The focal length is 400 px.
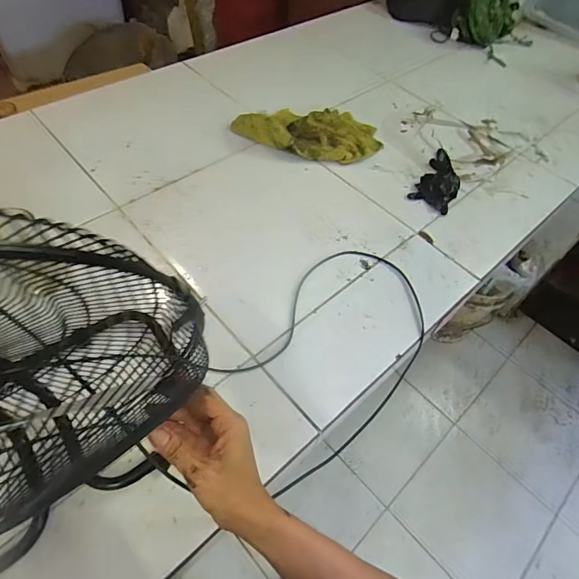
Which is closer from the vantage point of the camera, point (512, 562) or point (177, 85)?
point (177, 85)

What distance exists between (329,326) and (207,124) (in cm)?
61.3

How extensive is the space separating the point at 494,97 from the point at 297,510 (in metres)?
1.457

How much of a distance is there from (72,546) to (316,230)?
1.907ft

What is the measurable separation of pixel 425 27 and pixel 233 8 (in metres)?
0.943

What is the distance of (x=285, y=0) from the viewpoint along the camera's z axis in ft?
5.595

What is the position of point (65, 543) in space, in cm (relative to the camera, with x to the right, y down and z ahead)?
(-25.4, 28.8, 45.0)

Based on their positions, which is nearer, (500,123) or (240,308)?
(240,308)

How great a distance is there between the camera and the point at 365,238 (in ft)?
2.453

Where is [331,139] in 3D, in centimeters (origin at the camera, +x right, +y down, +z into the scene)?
(9.6, -33.9, 89.9)

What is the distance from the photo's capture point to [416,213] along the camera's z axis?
2.623 feet

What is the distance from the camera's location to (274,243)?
71.9 cm

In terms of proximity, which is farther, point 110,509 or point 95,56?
point 95,56

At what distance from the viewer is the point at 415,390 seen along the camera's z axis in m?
1.607

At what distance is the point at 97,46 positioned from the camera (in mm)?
1937

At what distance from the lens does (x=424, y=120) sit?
1.007 meters

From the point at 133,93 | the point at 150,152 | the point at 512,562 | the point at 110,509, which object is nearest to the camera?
the point at 110,509

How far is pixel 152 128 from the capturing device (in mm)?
919

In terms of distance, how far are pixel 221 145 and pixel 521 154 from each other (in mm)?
718

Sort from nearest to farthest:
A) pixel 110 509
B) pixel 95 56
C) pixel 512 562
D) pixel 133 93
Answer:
pixel 110 509 < pixel 133 93 < pixel 512 562 < pixel 95 56

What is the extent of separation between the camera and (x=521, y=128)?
3.391 feet

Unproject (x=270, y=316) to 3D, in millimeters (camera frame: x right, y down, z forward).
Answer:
(-31, 43, 640)

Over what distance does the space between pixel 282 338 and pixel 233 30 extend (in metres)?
1.822
